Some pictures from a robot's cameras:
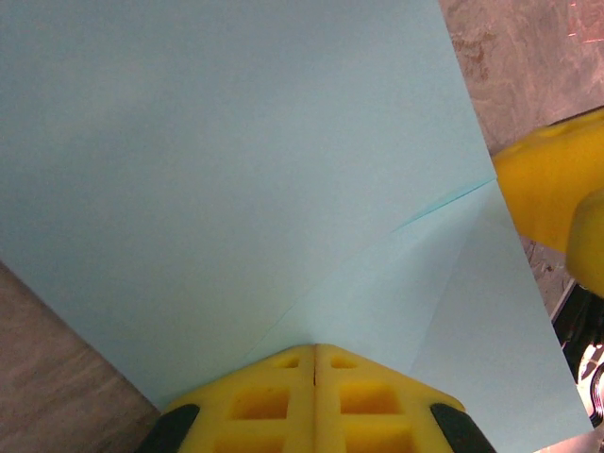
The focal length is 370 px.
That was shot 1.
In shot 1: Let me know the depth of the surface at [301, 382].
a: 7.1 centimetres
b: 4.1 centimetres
a: 7.1 centimetres
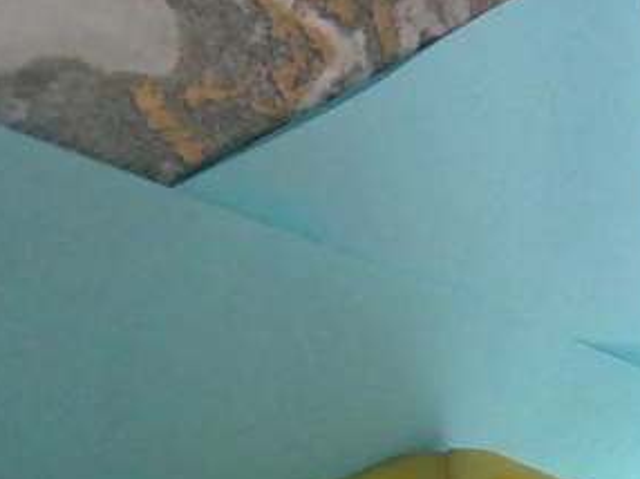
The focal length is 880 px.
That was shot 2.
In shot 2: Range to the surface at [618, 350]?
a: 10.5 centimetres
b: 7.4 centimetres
a: 10.5 centimetres
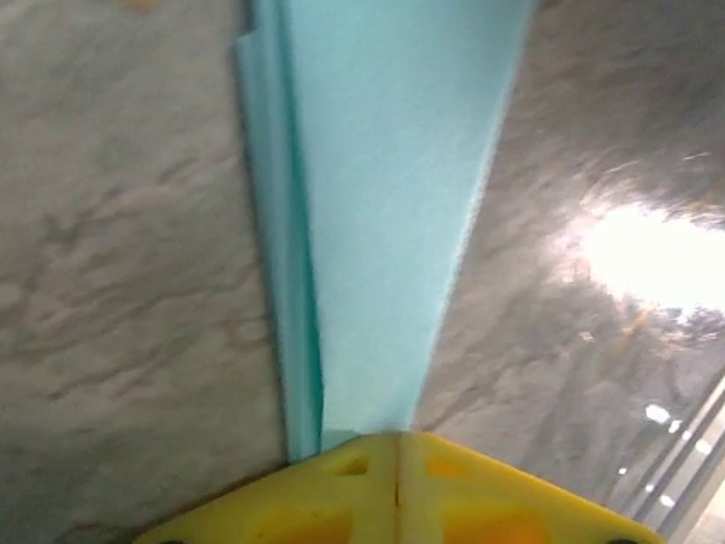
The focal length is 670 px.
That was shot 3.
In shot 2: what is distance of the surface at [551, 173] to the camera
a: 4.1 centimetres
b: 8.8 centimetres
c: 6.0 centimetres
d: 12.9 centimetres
b: 8.8 centimetres
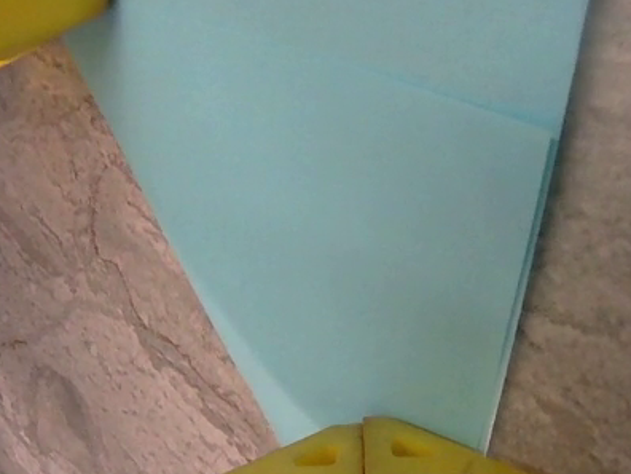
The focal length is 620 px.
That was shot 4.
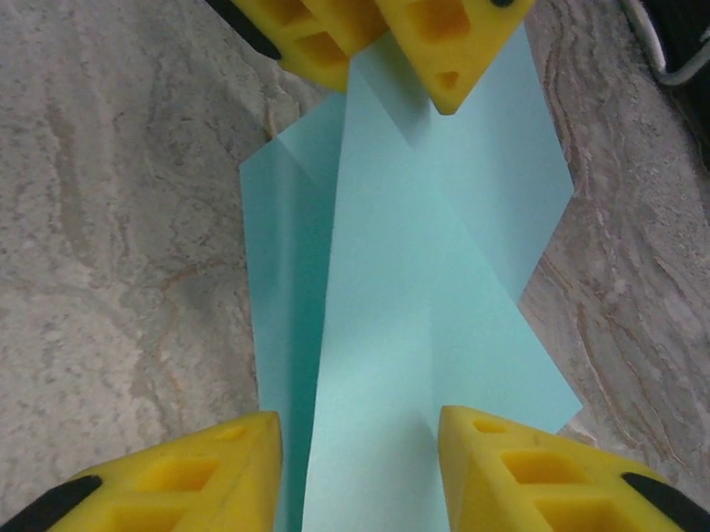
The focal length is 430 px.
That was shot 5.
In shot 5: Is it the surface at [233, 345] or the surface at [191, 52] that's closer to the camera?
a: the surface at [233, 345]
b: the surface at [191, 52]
a: the surface at [233, 345]
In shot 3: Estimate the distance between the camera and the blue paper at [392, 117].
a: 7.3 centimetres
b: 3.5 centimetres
a: 7.3 centimetres
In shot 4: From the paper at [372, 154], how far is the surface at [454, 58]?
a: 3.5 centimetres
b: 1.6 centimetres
b: 1.6 centimetres
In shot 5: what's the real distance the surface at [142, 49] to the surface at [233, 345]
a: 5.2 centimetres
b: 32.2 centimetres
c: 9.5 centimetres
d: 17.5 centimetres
c: 9.5 centimetres
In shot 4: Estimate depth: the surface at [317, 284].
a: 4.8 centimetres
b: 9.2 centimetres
b: 9.2 centimetres
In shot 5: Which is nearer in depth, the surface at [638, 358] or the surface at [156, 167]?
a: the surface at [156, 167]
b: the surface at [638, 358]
a: the surface at [156, 167]
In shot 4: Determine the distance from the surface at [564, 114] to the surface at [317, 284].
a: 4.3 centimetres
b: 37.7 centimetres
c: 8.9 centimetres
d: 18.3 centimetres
a: 4.3 centimetres
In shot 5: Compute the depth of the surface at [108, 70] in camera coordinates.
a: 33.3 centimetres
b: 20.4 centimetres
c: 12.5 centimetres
c: 12.5 centimetres
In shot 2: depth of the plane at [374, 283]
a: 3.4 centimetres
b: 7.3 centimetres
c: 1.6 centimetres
b: 7.3 centimetres
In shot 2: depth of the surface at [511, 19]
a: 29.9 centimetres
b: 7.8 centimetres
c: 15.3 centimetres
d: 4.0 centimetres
b: 7.8 centimetres
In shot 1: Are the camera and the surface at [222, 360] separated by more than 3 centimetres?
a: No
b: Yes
b: Yes
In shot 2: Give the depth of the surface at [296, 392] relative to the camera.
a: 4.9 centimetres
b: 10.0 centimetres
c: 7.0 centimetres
c: 7.0 centimetres
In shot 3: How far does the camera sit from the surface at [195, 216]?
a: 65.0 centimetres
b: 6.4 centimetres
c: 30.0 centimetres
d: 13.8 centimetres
b: 6.4 centimetres
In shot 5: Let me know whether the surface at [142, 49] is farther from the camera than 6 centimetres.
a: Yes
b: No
a: Yes
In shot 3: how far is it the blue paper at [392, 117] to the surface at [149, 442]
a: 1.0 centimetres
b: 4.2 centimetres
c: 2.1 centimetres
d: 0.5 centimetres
b: 4.2 centimetres
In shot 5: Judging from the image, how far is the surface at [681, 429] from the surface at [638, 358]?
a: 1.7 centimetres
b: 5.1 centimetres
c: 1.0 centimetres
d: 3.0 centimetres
d: 3.0 centimetres
